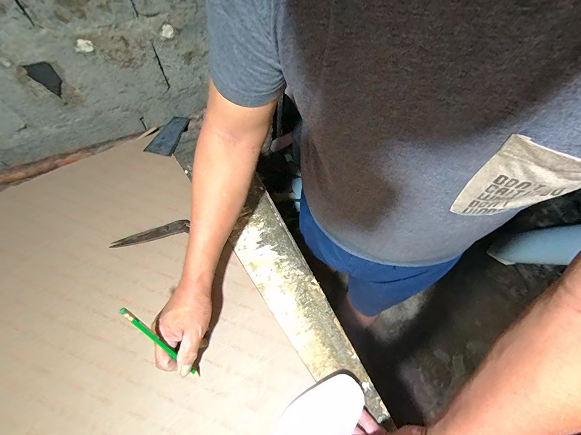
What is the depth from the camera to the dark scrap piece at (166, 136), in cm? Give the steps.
Edges: (187, 117), (155, 153)
True size parallel to the image plane ≈ 12.0 cm
Apparent size = √((187 - 155)² + (153 - 117)²) = 48 px
Focal length ≈ 250 px
Distance from the camera = focal length × true size / apparent size = 250 × 12.0 / 48 = 62.5 cm
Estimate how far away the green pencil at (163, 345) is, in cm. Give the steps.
Edges: (121, 309), (197, 375)
True size parallel to the image plane ≈ 13.5 cm
Apparent size = √((197 - 121)² + (375 - 309)²) = 101 px
Distance from the camera = focal length × true size / apparent size = 250 × 13.5 / 101 = 33.4 cm
